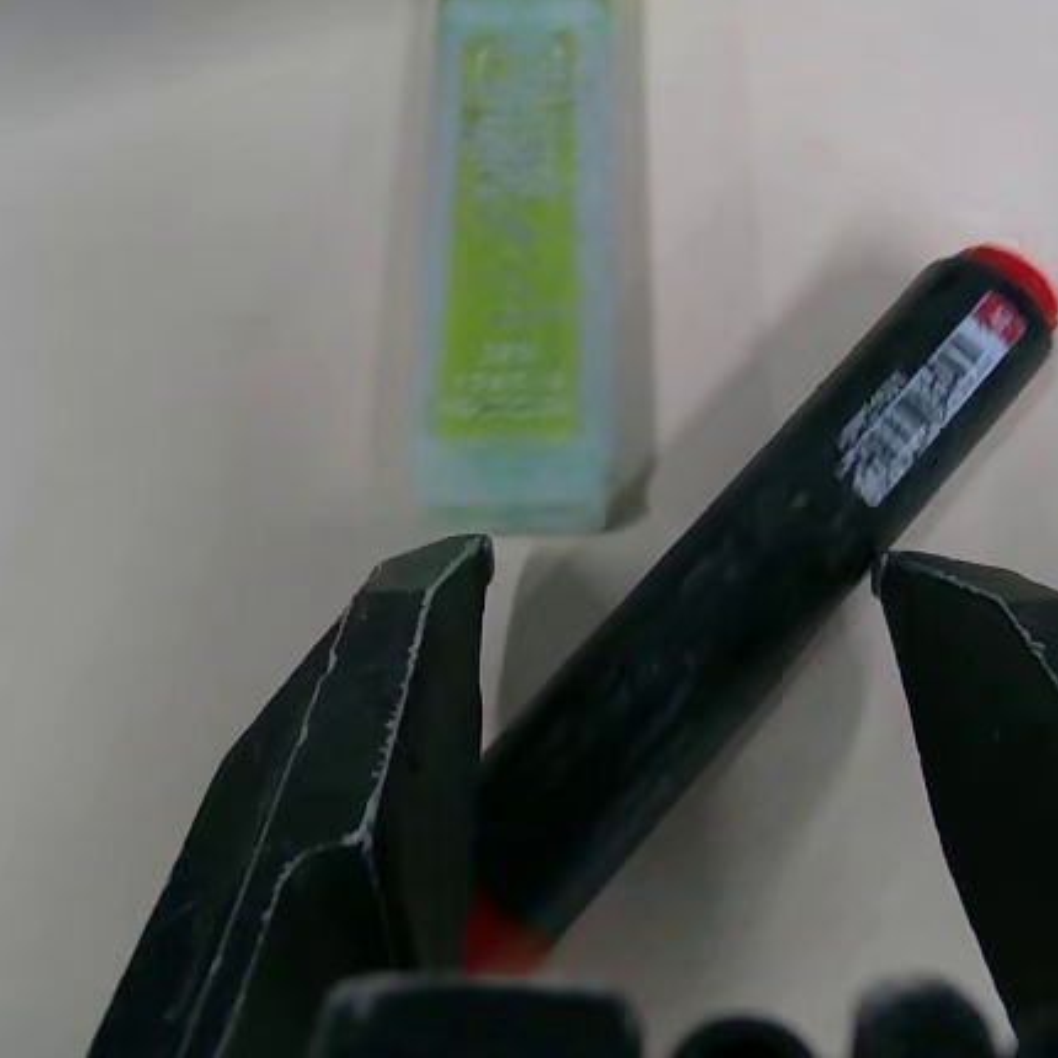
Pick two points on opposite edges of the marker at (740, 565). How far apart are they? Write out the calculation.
Physical span ≈ 1.8 cm
Endpoints: (694, 523), (812, 631)
Apparent span = sqrt((812 - 694)^2 + (631 - 523)^2) = 160 px
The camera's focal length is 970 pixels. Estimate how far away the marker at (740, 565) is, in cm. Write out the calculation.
Depth = focal length * physical span / apparent span = 970 * 1.8 / 160 = 10.9 cm
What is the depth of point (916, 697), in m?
0.098
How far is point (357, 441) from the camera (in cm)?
12.8
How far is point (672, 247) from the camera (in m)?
0.138
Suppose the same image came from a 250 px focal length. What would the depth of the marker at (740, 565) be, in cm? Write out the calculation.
Depth = focal length * physical span / apparent span = 250 * 1.8 / 160 = 2.8 cm
